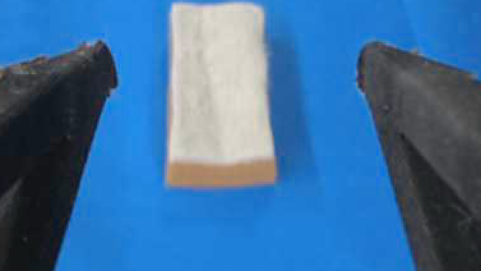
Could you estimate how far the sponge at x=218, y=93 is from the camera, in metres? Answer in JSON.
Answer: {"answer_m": 0.45}
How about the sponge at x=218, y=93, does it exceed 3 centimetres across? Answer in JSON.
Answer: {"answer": true}
